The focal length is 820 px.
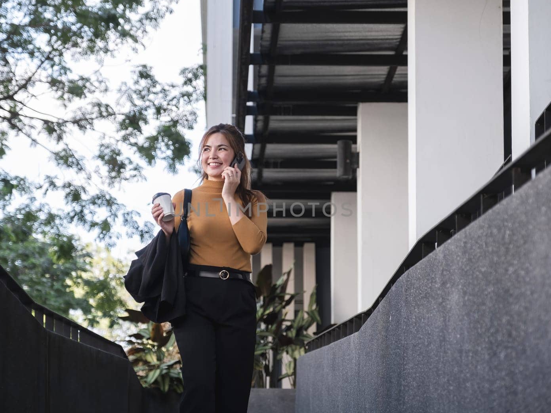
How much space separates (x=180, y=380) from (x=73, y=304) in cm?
676

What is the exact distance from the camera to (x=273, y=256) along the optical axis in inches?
734

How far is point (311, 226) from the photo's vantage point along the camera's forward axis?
16.9m

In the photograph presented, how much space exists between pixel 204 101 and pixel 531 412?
52.9 feet

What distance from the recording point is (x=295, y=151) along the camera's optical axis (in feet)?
41.2

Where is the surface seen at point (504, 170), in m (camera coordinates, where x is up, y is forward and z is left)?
(0.10, 2.28, -0.63)

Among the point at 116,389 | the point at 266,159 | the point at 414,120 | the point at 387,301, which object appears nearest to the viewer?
the point at 387,301

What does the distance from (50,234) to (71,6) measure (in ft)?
13.1

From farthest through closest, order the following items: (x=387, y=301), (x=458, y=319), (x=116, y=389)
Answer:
(x=116, y=389) > (x=387, y=301) > (x=458, y=319)

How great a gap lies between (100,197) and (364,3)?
885 cm

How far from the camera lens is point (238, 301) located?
10.9 feet

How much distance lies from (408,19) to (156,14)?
1141cm

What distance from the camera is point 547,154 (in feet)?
6.72

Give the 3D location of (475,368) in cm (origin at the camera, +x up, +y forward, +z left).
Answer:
(-46, 232, -57)

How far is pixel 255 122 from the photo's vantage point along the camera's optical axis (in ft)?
36.9

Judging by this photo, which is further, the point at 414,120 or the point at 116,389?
the point at 116,389

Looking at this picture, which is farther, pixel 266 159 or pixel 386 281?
pixel 266 159

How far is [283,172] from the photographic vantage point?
44.5 ft

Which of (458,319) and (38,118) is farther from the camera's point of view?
(38,118)

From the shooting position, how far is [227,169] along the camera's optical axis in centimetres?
346

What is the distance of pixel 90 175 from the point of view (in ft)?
50.8

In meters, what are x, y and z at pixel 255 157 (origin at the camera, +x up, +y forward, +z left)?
(0.77, 12.97, 0.32)

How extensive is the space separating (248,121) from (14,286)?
7534 mm
